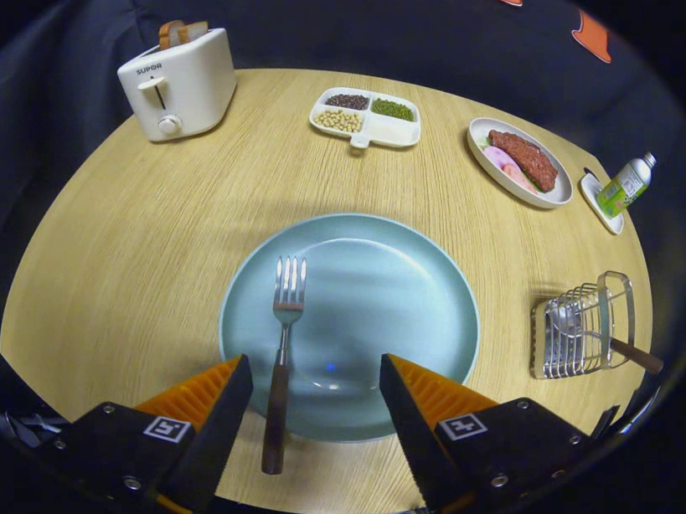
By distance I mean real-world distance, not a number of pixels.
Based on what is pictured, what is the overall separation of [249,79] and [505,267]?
57.3 centimetres

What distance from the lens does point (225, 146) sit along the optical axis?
0.306 meters

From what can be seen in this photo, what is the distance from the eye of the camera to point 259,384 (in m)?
0.174

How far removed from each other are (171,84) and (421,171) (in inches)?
13.04

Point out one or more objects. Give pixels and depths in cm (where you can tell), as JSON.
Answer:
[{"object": "desk", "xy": [150, 215], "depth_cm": 24.6}, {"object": "blue plate", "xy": [410, 290], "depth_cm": 23.0}, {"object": "wire cutlery holder", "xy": [584, 326]}]

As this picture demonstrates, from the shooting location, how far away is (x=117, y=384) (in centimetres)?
15.7

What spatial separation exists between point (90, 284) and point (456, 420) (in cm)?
33.1

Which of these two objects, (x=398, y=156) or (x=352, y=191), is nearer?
(x=352, y=191)

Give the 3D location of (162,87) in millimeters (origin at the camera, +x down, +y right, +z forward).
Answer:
(-230, -206, 207)

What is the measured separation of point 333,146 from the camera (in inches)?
12.64

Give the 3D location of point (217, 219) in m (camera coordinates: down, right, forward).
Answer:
(-0.043, -0.125, 0.251)

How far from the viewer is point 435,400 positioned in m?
0.097

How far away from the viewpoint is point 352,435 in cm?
15.6

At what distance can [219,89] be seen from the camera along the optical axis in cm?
28.6

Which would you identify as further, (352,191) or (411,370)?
(352,191)

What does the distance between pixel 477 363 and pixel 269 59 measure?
76.7 cm

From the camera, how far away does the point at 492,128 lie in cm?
36.4

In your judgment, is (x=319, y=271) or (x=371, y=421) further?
(x=319, y=271)
